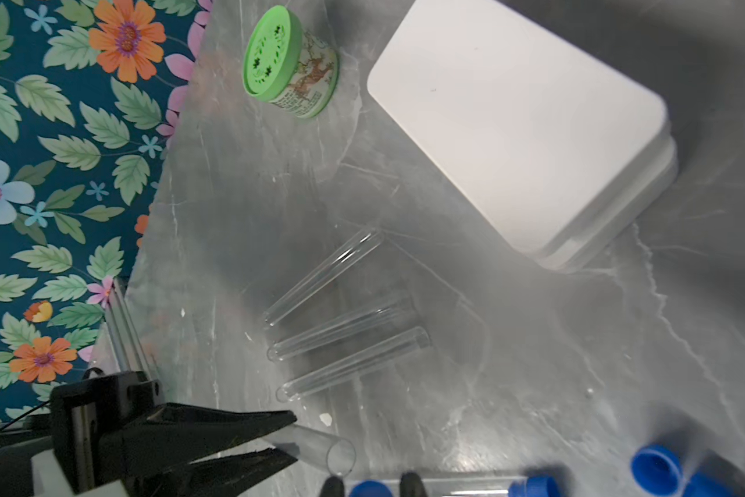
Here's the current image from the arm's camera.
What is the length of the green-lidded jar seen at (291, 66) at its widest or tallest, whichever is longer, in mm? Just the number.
80
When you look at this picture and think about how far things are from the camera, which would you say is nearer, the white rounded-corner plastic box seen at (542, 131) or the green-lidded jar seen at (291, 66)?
white rounded-corner plastic box
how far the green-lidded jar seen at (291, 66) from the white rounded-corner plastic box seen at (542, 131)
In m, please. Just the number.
0.212
